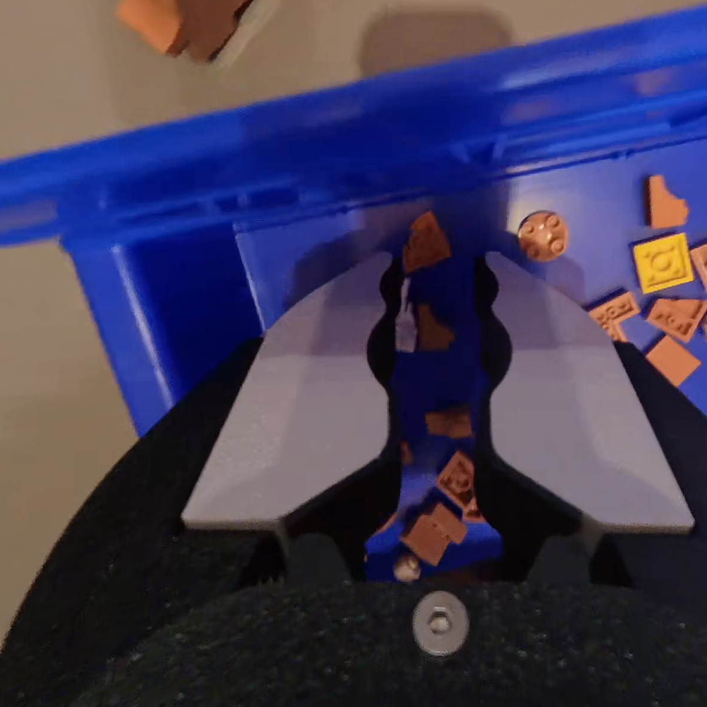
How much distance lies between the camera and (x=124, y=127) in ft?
0.542

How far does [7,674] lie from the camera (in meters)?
0.061

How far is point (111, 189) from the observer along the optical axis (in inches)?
2.84

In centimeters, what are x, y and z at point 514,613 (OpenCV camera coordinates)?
(1.8, 2.7, 5.2)

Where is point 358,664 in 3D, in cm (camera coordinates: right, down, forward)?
(0.1, 2.9, 5.1)

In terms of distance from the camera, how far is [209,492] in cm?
7.4

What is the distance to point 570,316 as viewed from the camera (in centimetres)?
9.4

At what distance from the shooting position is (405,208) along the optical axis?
0.151m

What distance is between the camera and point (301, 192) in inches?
3.82

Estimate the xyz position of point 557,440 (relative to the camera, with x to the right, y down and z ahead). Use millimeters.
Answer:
(32, 13, 72)

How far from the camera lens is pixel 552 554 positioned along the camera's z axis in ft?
0.194

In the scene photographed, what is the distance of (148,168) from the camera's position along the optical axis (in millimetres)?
63

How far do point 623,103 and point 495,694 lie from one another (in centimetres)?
7.4
